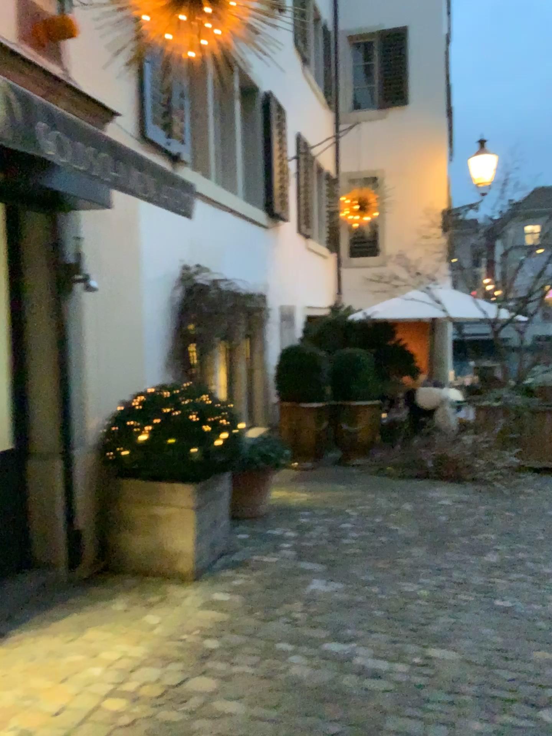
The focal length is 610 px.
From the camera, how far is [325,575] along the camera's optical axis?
3.64 m

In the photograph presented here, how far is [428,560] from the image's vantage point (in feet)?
12.9

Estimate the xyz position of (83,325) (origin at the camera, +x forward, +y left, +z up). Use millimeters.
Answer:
(3648, 1138, 208)

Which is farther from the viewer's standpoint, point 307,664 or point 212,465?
point 212,465

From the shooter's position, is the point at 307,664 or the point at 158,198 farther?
the point at 158,198

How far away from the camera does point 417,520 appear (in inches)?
192

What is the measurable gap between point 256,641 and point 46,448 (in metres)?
1.58

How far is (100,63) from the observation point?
146 inches

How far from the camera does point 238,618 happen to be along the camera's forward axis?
3.02m

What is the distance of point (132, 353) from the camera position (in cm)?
424

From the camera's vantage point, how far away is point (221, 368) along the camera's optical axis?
488 cm

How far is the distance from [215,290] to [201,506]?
70.7 inches

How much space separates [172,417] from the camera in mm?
3604

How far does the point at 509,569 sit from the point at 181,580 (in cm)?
199

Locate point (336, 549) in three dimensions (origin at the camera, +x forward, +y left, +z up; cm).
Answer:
(411, -41, -127)

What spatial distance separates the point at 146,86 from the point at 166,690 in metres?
3.73

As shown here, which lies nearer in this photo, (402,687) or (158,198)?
(402,687)

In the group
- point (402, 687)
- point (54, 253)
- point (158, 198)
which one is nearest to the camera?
point (402, 687)

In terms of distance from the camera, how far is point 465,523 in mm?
4797

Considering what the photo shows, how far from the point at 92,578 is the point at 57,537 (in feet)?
1.02

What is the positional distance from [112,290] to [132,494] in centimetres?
131

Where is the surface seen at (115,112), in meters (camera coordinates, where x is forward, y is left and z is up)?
(3.83, 1.00, 1.55)

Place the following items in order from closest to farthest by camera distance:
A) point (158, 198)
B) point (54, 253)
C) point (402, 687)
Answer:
point (402, 687) < point (158, 198) < point (54, 253)
